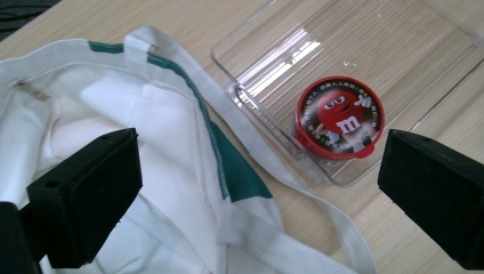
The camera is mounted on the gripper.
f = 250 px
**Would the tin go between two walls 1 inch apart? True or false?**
False.

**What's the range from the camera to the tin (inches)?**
7.6

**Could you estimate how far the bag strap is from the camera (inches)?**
9.9

